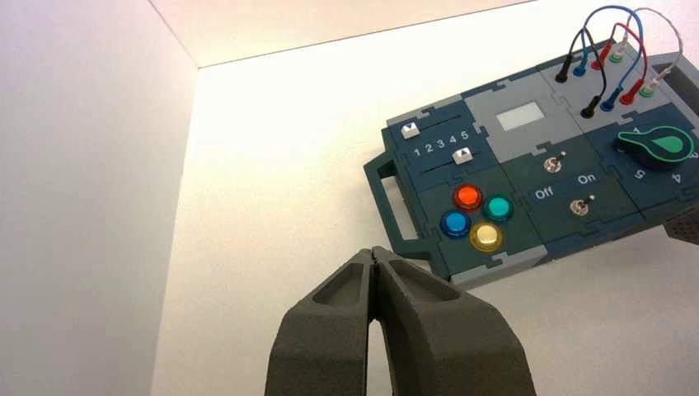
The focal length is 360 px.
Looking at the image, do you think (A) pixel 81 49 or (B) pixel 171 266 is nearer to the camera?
(A) pixel 81 49

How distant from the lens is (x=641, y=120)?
390 millimetres

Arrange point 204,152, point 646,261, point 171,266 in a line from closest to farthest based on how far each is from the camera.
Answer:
point 646,261
point 171,266
point 204,152

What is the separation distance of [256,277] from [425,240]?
25.7 centimetres

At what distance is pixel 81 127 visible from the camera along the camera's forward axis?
44.0 cm

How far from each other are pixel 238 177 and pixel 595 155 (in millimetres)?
492

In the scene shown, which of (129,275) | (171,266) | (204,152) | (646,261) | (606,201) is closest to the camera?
(606,201)

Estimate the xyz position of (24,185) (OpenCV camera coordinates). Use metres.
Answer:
(-0.340, -0.014, 0.370)

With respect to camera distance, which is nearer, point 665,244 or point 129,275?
point 665,244

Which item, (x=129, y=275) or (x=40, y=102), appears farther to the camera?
(x=129, y=275)

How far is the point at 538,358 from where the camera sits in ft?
1.309

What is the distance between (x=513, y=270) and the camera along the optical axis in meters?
0.392

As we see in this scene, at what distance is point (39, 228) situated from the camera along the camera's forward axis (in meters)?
0.379

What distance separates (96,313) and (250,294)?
0.184 meters

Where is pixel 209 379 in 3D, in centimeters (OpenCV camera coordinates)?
(-18.4, 24.0, 46.9)

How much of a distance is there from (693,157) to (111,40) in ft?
2.400

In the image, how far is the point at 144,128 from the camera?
1.784ft

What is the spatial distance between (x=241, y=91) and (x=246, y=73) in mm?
43

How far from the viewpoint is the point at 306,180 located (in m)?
0.555

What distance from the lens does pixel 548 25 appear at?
0.568 metres

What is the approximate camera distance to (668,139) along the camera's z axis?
0.354 meters

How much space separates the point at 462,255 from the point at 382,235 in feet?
0.462

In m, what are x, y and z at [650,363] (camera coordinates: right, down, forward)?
(0.321, 0.175, 0.375)
